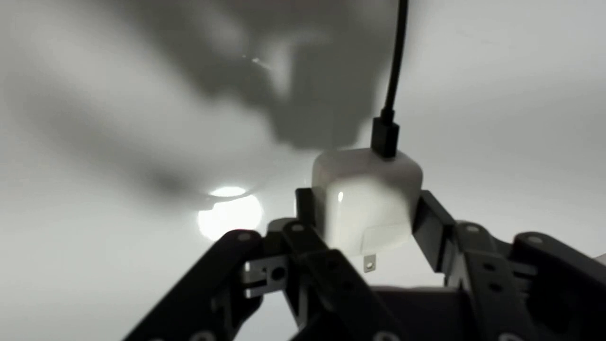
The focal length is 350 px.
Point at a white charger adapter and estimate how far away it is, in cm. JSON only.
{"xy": [365, 185], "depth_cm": 14.1}
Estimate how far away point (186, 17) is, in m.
0.166
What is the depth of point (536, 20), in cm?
21.7
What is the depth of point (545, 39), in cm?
22.3
